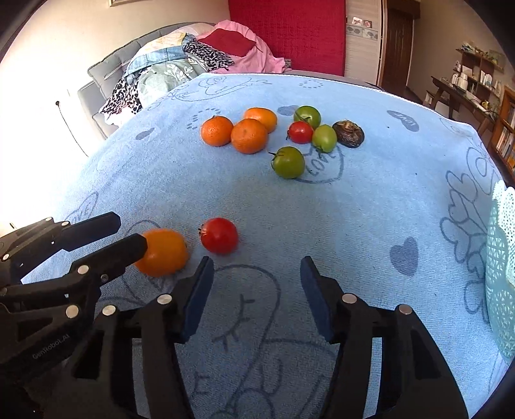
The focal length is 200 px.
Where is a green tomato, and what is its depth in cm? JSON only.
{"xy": [288, 165], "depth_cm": 17.0}
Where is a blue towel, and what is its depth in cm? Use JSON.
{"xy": [390, 217], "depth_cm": 14.8}
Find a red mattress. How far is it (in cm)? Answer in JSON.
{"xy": [313, 48], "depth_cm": 199.2}
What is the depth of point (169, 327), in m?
0.062
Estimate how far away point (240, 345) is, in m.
0.106
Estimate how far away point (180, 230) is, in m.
0.162
